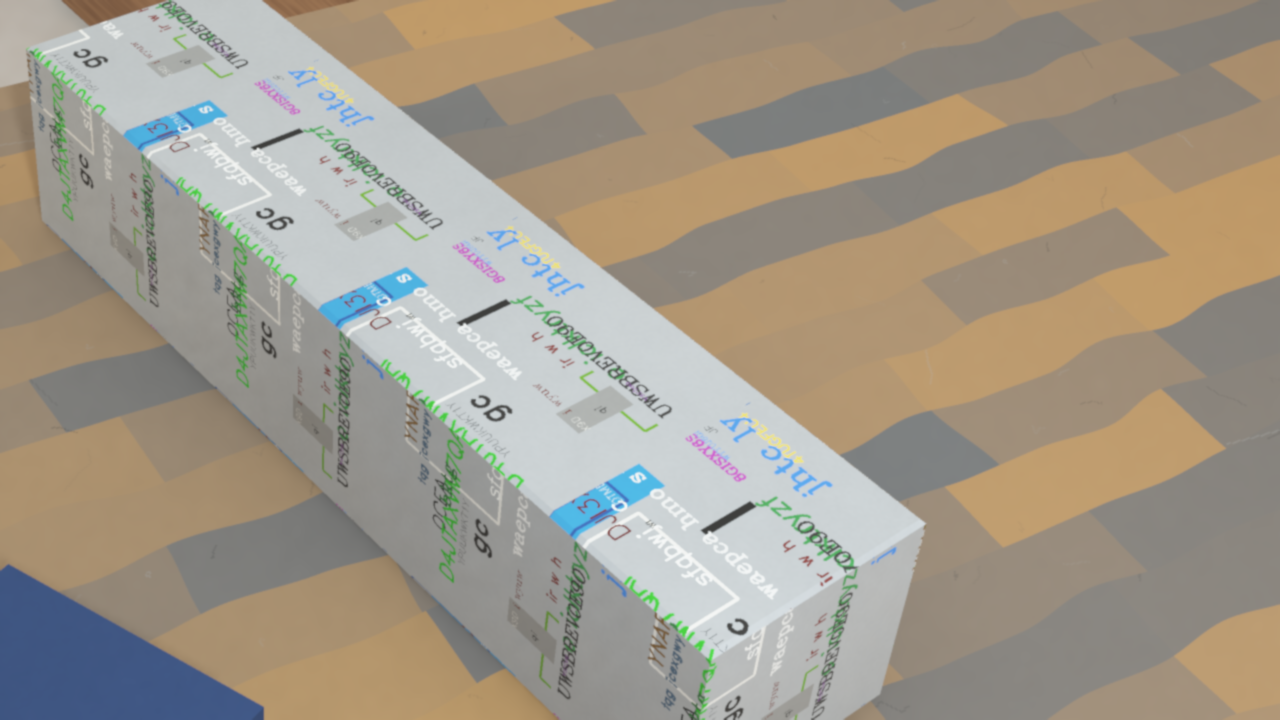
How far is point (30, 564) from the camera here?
13.75 inches

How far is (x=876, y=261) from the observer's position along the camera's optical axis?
0.433m

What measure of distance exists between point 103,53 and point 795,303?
0.450 ft

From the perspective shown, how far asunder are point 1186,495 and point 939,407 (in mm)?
47

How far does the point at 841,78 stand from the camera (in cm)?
48.2

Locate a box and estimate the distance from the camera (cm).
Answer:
(467, 378), 33.4 cm

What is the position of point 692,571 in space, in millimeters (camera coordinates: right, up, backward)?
(7, -30, -308)

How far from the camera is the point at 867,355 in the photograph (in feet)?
1.348

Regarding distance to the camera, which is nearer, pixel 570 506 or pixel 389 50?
pixel 570 506

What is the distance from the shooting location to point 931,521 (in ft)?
1.243

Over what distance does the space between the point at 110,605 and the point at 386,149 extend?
3.58 inches

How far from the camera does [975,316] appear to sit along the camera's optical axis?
16.67 inches

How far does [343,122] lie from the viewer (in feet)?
1.249

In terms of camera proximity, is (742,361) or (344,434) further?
(742,361)

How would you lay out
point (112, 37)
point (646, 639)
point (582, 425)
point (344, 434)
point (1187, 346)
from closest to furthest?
point (646, 639) → point (582, 425) → point (344, 434) → point (112, 37) → point (1187, 346)

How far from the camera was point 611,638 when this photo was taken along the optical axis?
31.4 cm

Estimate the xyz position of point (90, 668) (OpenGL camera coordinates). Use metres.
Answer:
(-0.071, -0.040, -0.280)

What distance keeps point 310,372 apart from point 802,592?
0.095m
